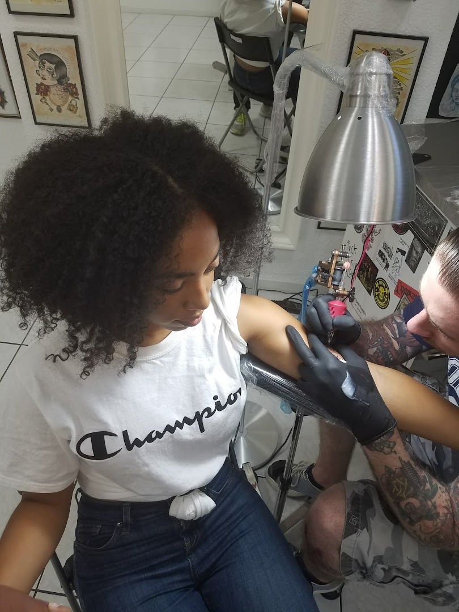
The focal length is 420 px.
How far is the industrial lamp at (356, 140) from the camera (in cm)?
68.7
